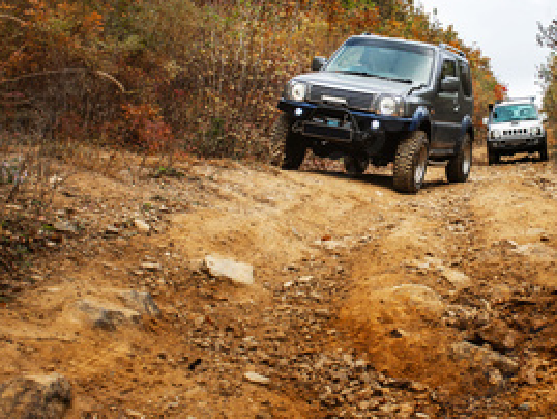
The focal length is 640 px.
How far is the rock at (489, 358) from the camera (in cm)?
332.8
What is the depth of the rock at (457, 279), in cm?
449.2
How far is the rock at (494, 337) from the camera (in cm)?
357.4
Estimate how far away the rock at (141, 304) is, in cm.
345.7
